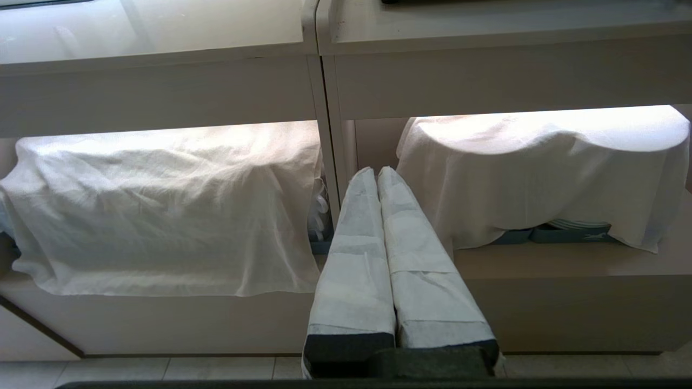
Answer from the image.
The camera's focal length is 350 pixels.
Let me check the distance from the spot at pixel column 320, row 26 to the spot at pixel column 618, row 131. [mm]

592 millimetres.

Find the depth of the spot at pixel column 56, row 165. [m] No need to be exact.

0.80 metres.

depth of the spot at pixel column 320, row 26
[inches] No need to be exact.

16 inches.

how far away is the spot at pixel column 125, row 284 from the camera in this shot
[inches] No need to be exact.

31 inches.

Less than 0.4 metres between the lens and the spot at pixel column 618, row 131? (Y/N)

N.

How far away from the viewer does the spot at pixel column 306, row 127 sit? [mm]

783 millimetres.

